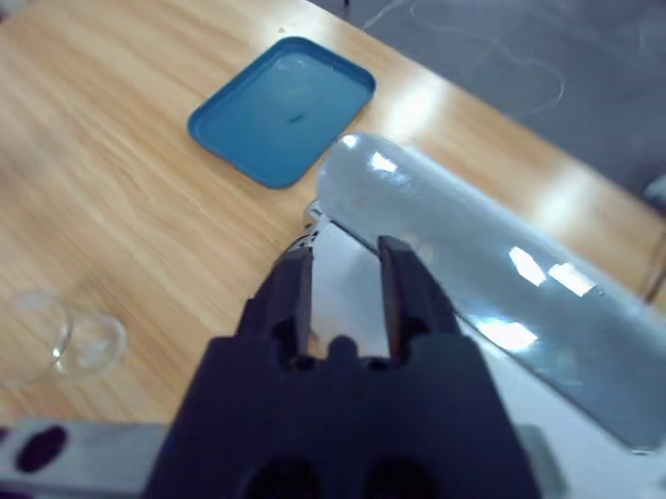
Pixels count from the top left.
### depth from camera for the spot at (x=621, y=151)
The spot at (x=621, y=151) has a depth from the camera of 1.508 meters.

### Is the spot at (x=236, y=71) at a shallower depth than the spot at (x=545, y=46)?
Yep.

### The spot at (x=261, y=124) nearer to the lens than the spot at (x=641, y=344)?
Nope.

